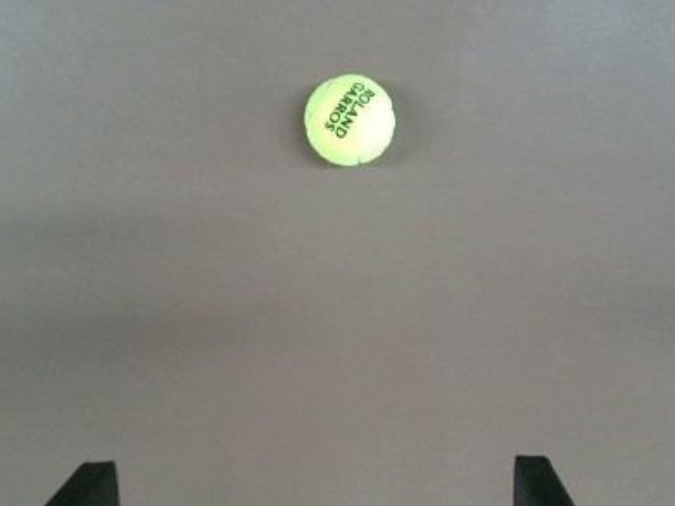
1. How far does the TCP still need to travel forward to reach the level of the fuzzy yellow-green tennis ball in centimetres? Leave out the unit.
32.8
